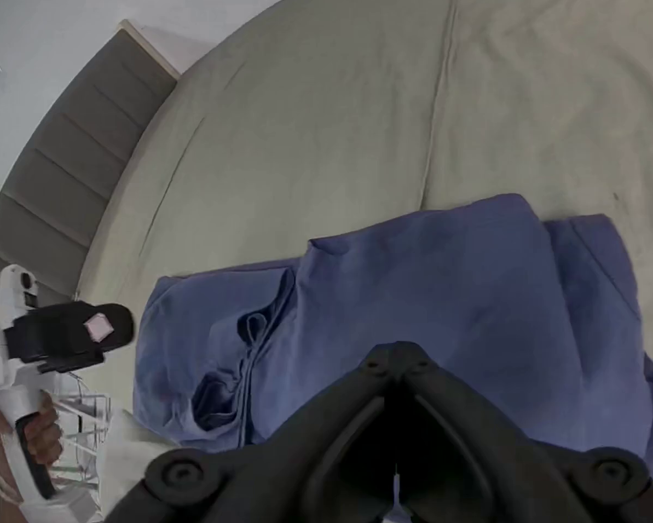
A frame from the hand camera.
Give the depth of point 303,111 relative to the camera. Approximately 0.351 m
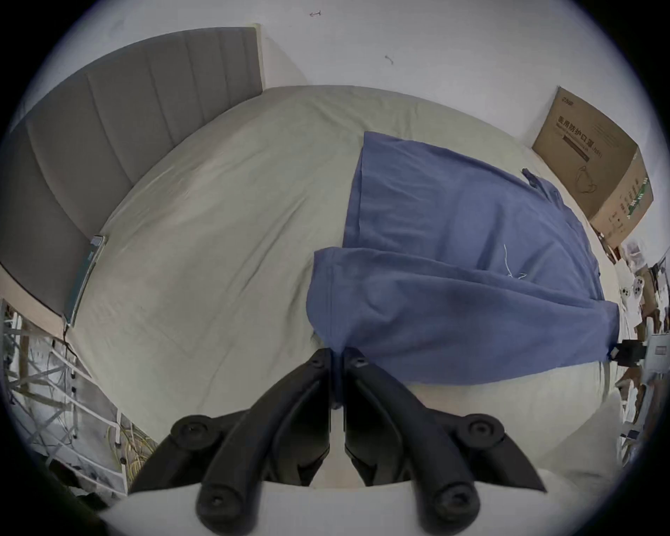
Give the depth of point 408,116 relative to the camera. Approximately 0.425 m
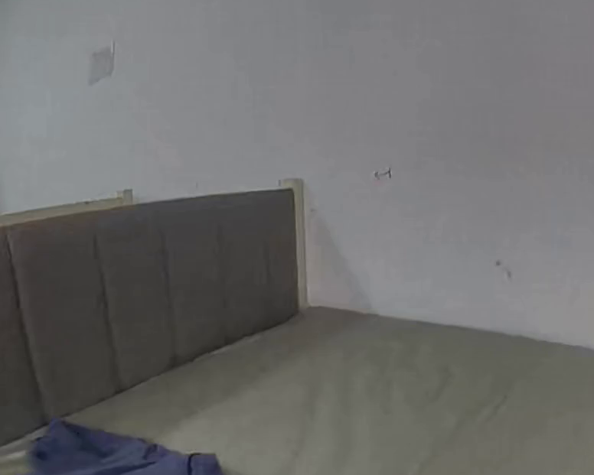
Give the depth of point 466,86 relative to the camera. Approximately 0.977 m
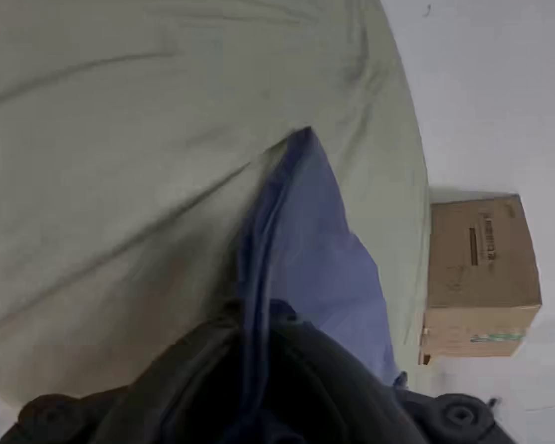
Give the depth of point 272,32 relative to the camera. Approximately 0.157 m
